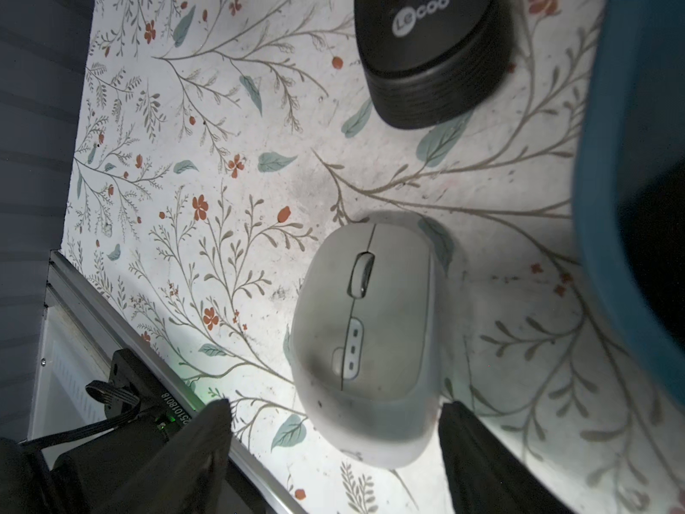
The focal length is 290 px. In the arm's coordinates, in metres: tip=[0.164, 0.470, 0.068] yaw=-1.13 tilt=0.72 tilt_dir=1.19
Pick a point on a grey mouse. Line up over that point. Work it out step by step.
Grey mouse: at (365, 333)
Spot straight below the gripper: (355, 402)
Offset right in the image ≈ 0.002 m
Offset up in the image ≈ 0.022 m
Image right, in the arm's axes = (cos(yaw), sin(yaw)) = (cos(-1.13), sin(-1.13)) = (0.427, -0.904)
Image up, in the arm's axes = (-sin(yaw), cos(yaw)) = (0.904, 0.427)
Move = offset right × image right + offset up × image up = 0.002 × (0.427, -0.904) + 0.022 × (0.904, 0.427) = (0.021, 0.008) m
Target = tip + move = (0.164, 0.470) + (0.021, 0.008) = (0.185, 0.478) m
Distance to move = √(0.021² + 0.008²) = 0.022 m
Already lined up (within 0.02 m)? 0.022 ≥ 0.02, so no
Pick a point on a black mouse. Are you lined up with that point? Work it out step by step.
Black mouse: at (433, 66)
Spot straight below the gripper: (355, 402)
Offset right in the image ≈ 0.026 m
Offset up in the image ≈ 0.114 m
Image right, in the arm's axes = (cos(yaw), sin(yaw)) = (cos(-1.13), sin(-1.13)) = (0.427, -0.904)
Image up, in the arm's axes = (-sin(yaw), cos(yaw)) = (0.904, 0.427)
Move = offset right × image right + offset up × image up = 0.026 × (0.427, -0.904) + 0.114 × (0.904, 0.427) = (0.114, 0.025) m
Target = tip + move = (0.164, 0.470) + (0.114, 0.025) = (0.278, 0.495) m
Distance to move = √(0.114² + 0.025²) = 0.117 m
Lined up (within 0.02 m)? 0.117 ≥ 0.02, so no
